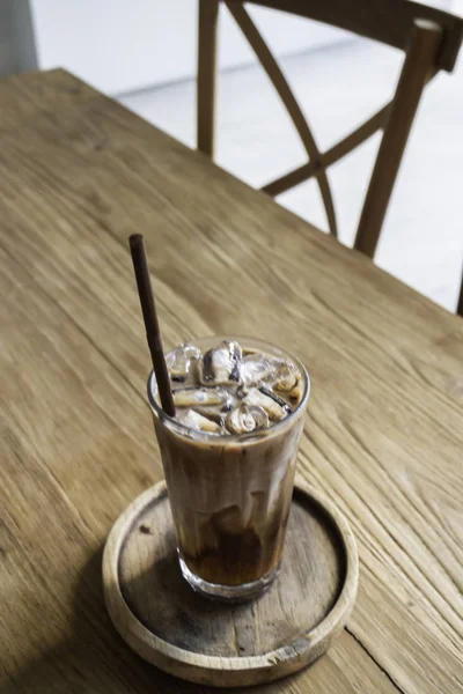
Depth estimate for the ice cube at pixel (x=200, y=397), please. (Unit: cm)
63.0 cm.
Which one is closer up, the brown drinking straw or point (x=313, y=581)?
The brown drinking straw.
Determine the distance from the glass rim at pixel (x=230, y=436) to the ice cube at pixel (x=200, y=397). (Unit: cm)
4.5 cm.
